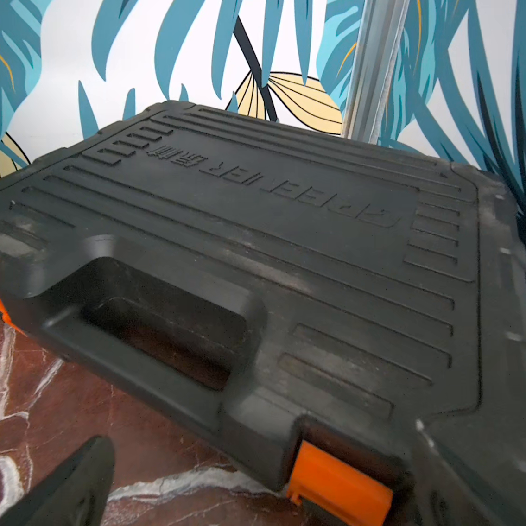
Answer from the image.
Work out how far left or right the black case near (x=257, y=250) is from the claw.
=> 0.3 cm to the left
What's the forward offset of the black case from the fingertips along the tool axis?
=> about 10.8 cm
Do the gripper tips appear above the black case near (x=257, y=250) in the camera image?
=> no
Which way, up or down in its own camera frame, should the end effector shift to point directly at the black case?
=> up
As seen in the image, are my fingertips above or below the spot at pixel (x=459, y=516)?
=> above
